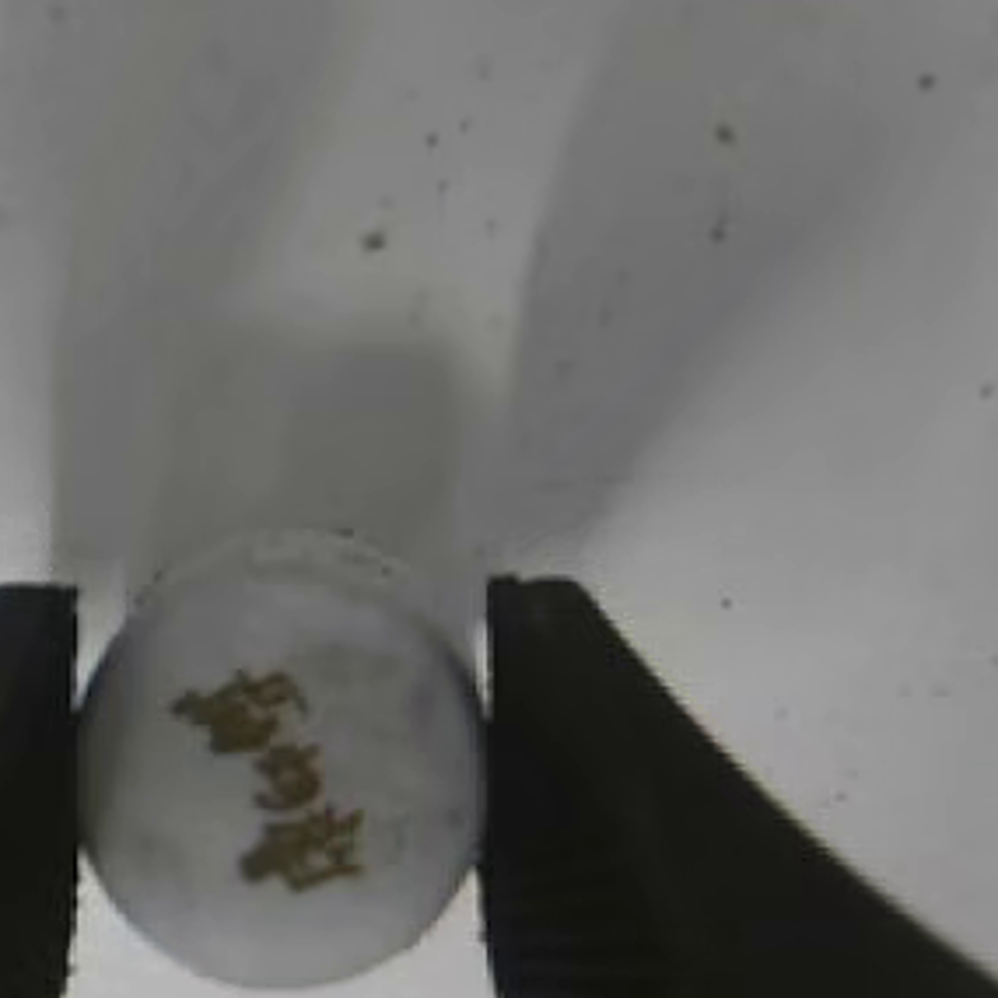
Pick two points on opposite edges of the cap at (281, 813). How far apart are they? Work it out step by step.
Real size ≈ 3.1 cm
Endpoints: (281, 537), (281, 989)
Size in pixels = 989 − 537 = 452 px
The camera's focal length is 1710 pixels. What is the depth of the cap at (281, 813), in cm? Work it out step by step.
Distance from the camera = focal length × real size / size in pixels = 1710 × 3.1 / 452 = 11.7 cm
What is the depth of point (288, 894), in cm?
11.6
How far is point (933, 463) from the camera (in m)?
0.13
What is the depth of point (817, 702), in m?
0.13
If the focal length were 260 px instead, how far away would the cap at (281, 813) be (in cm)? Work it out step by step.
Distance from the camera = focal length × real size / size in pixels = 260 × 3.1 / 452 = 1.8 cm
